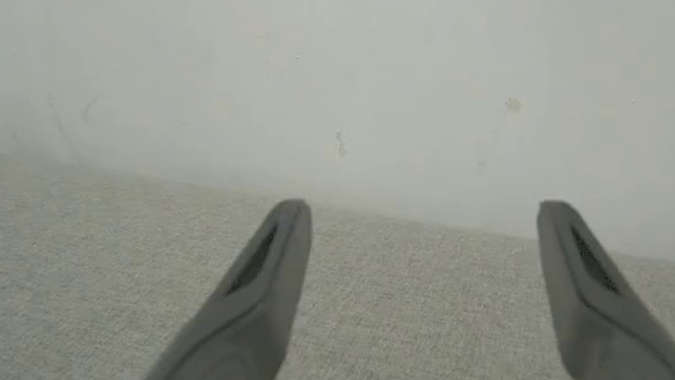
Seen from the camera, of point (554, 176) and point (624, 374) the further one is point (554, 176).
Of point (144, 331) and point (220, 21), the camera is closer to point (144, 331).
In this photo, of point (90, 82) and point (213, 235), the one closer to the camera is point (213, 235).
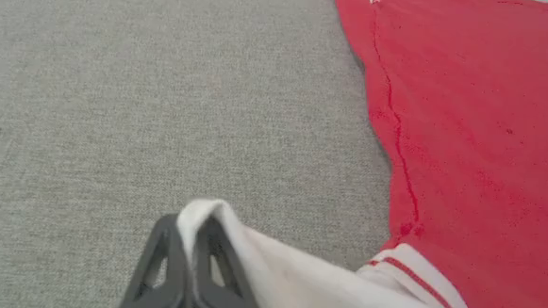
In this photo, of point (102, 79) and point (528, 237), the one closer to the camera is point (528, 237).
